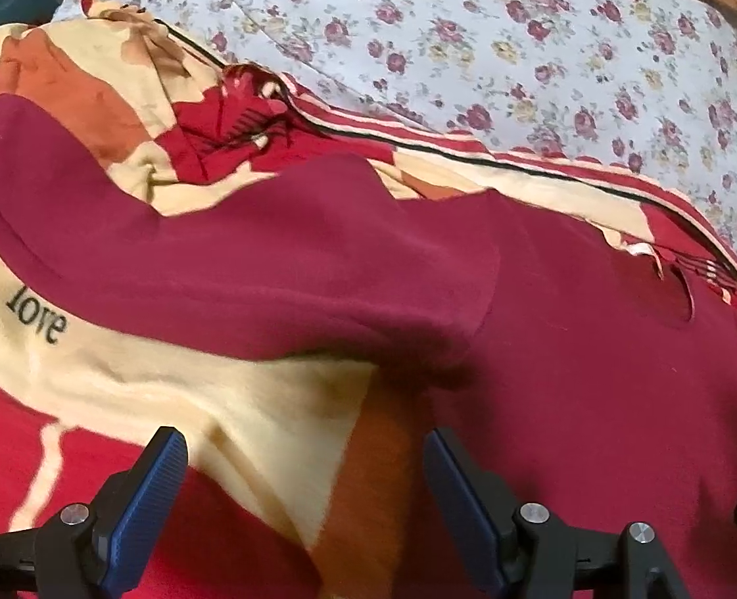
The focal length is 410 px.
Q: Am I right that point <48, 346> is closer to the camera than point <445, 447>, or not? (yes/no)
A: No.
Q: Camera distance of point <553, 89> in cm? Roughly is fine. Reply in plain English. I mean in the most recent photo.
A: The z-distance from the camera to point <553, 89> is 33 cm.
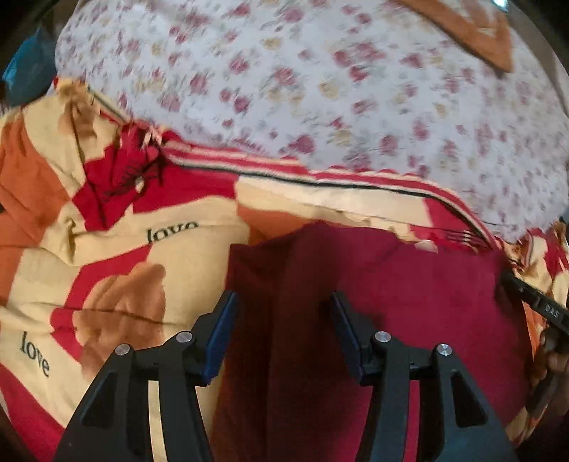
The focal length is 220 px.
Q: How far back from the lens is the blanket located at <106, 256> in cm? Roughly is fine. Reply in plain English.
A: The range from the camera to the blanket located at <106, 256> is 16 cm.
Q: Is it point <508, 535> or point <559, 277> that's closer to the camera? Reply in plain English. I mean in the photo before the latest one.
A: Depth-wise, of point <508, 535> and point <559, 277>, the nearer is point <508, 535>.
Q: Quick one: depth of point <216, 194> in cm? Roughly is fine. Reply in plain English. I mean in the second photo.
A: Looking through the camera, point <216, 194> is about 23 cm away.
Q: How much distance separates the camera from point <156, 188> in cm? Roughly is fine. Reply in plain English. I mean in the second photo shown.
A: From where the picture was taken, point <156, 188> is about 22 cm away.
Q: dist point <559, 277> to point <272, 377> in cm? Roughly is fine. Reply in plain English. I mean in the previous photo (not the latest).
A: The estimated distance from point <272, 377> to point <559, 277> is 18 cm.
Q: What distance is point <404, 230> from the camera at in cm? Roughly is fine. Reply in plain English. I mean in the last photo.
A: The picture puts point <404, 230> at a depth of 26 cm.
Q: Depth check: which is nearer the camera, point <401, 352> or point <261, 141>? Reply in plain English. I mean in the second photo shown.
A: The nearer to the camera, of point <401, 352> and point <261, 141>, is point <401, 352>.
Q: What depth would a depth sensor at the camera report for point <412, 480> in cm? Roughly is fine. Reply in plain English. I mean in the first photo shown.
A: As far as I can tell, point <412, 480> is 14 cm from the camera.
